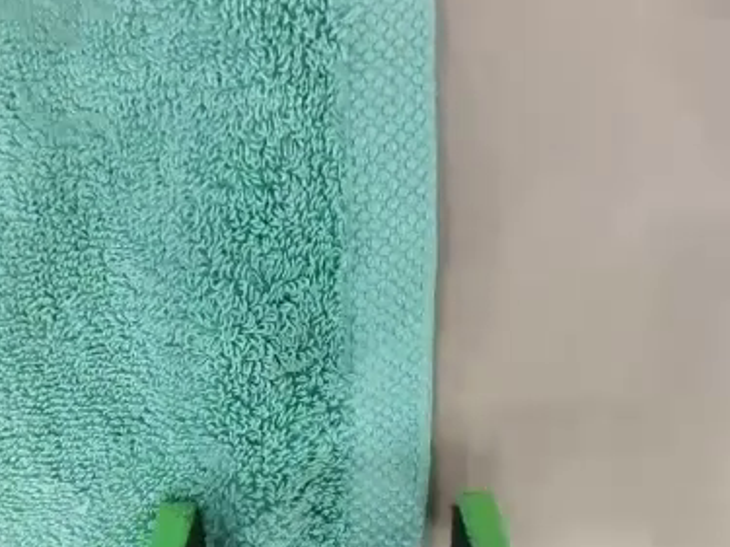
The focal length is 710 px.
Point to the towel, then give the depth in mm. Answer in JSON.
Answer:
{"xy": [61, 217], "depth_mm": 130}

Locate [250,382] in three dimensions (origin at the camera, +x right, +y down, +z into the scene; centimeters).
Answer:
(-2.3, 2.2, 14.2)

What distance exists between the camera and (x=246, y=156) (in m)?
0.130

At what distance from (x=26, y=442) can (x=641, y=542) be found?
0.495ft

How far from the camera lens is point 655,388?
0.489 feet

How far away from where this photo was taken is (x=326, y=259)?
5.37 inches

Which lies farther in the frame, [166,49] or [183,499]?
[183,499]

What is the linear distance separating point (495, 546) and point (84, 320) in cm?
9.2

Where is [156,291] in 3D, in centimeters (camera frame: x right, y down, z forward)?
(-4.1, 0.3, 13.5)

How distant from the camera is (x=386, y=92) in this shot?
0.129 metres

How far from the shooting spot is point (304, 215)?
13.4cm

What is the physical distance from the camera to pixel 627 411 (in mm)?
150

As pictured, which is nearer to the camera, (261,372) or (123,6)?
(123,6)

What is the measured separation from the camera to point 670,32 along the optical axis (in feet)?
0.422

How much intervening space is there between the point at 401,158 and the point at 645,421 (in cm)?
8.2

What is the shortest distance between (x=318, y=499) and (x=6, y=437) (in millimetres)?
72

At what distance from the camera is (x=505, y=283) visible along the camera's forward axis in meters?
0.140
